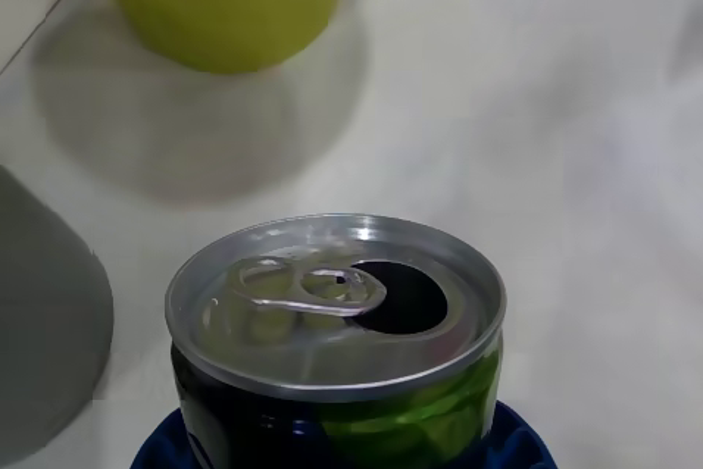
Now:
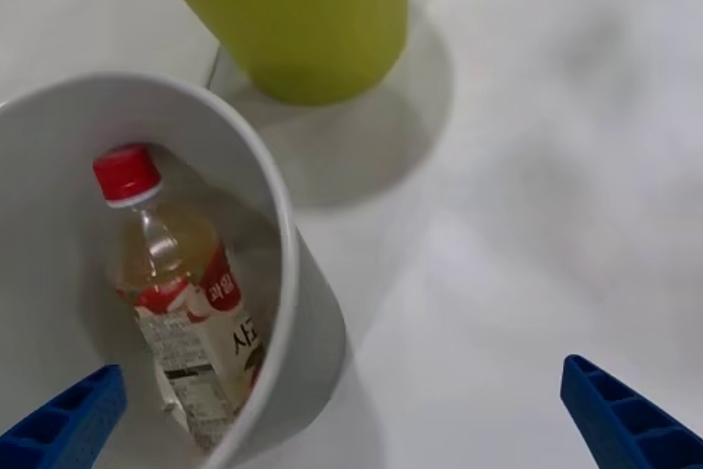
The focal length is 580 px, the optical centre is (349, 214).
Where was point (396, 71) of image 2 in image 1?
[298, 60]
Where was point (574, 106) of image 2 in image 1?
[480, 182]
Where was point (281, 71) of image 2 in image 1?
[140, 7]
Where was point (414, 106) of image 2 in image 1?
[301, 111]
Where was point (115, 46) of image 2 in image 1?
out of view
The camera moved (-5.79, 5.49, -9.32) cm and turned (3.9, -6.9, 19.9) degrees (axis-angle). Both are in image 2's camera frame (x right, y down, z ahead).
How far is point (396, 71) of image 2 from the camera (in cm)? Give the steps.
Match in image 1: (298, 60)
Lens distortion: small
Without the rotation = (298, 60) rotated by (-3.9, 6.9, -19.9) degrees = (325, 116)
Parallax in x = 325 − 396 = -71 px
Pixels from centre = 325 − 349 = -24 px
Depth = (focal length × move right − pixels from centre × move ahead) / parallax = (580 × (-5.79) − (-24) × (-9.32)) / (-71) = (-3358.2 − 223.68) / (-71) = -3581.88 / (-71) = 50.4 cm
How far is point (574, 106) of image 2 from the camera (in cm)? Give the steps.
Match in image 1: (480, 182)
Lens distortion: small
Without the rotation = (480, 182) rotated by (-3.9, 6.9, -19.9) degrees = (541, 164)
Parallax in y = 164 − 106 = 58 px
Pixels from centre = 164 − 214 = -50 px
Depth = (focal length × move down − pixels from centre × move ahead) / parallax = (580 × 5.49 − (-50) × (-9.32)) / 58 = (3184.2 − 466) / 58 = 2718.2 / 58 = 46.9 cm
